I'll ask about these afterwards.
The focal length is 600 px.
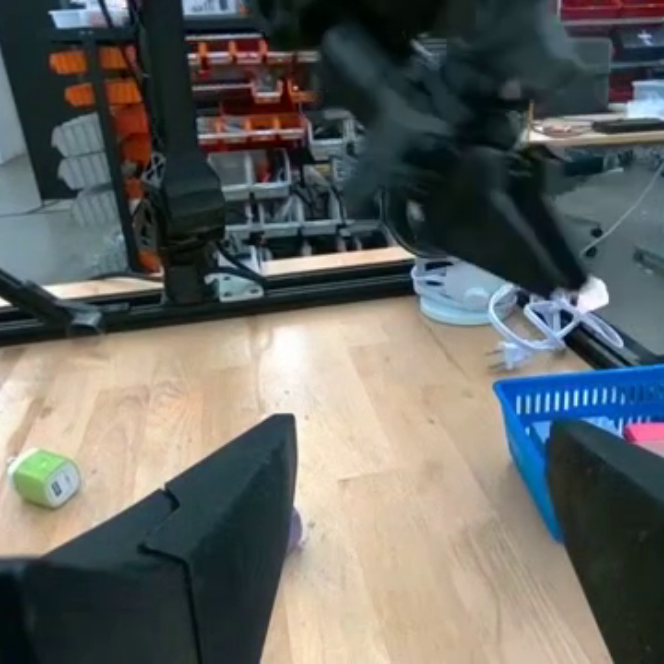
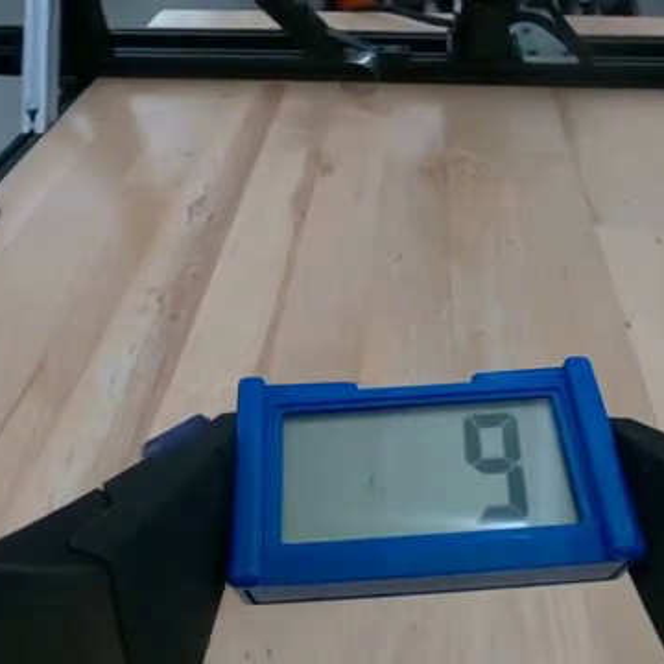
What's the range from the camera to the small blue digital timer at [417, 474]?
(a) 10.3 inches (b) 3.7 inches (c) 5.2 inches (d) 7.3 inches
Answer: b
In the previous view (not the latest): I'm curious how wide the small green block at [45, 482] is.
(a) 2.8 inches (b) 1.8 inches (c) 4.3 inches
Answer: b
